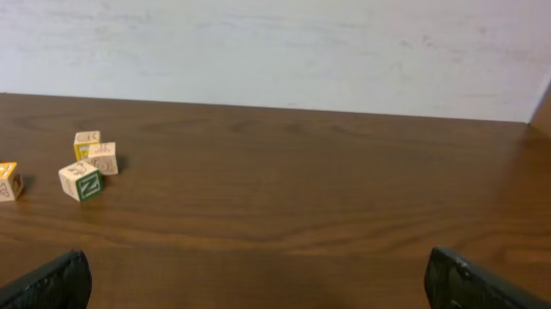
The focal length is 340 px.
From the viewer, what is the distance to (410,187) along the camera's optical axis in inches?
17.60

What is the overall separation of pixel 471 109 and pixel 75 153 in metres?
0.666

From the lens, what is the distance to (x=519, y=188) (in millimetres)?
475

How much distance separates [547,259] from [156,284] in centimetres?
38.3

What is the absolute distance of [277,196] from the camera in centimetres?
39.8

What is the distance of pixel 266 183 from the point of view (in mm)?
420

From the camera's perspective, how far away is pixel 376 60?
591mm

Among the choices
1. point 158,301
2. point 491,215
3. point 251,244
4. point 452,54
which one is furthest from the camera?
point 452,54

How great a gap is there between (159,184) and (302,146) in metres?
0.217

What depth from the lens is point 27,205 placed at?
0.336 metres

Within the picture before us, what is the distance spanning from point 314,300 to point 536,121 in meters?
0.620

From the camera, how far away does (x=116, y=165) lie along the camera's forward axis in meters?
0.392

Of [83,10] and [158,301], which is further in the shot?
[83,10]

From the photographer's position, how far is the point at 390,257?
337mm

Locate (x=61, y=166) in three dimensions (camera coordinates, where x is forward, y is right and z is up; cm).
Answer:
(39.9, -26.5, -1.5)

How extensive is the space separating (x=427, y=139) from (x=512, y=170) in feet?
0.404

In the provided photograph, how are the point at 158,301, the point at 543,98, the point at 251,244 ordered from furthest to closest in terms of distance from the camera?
the point at 543,98, the point at 251,244, the point at 158,301

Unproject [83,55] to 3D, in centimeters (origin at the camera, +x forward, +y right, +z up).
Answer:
(54.0, -32.0, 16.5)

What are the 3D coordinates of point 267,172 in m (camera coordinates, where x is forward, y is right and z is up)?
(0.439, -0.012, -0.024)

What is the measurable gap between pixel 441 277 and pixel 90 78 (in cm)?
61.4

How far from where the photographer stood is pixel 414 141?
0.563 metres

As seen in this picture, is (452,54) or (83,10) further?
(452,54)

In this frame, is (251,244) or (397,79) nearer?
(251,244)
